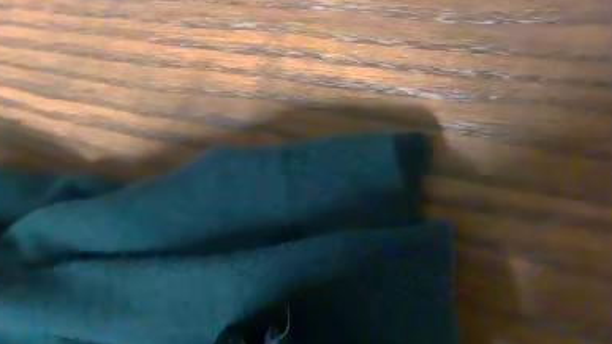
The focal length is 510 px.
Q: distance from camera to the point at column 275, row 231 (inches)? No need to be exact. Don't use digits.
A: four inches
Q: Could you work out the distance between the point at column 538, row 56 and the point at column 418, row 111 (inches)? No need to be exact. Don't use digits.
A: one inch
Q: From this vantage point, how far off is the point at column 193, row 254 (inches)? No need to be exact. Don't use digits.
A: five inches
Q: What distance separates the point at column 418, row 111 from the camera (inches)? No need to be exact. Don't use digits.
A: four inches
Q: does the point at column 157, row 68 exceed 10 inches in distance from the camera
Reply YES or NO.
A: NO
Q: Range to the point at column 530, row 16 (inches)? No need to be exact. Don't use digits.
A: four inches
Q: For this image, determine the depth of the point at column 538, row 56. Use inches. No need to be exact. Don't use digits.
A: four inches
